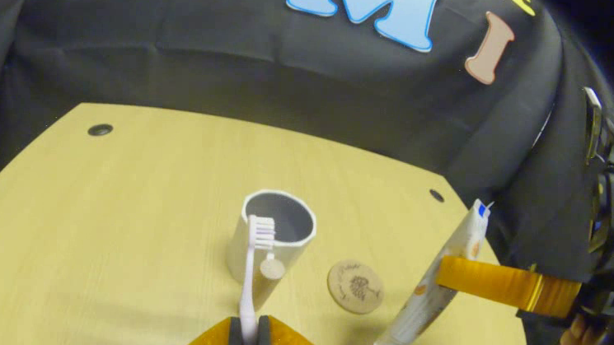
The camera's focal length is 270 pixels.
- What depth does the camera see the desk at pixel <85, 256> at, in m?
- 0.202 metres
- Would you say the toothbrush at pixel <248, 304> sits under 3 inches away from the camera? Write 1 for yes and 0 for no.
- 0
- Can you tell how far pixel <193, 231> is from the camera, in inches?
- 11.8 inches
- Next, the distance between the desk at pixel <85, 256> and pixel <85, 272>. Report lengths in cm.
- 2.6 centimetres
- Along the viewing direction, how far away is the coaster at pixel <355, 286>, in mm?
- 318 millimetres
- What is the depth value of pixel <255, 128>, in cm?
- 64.0 centimetres
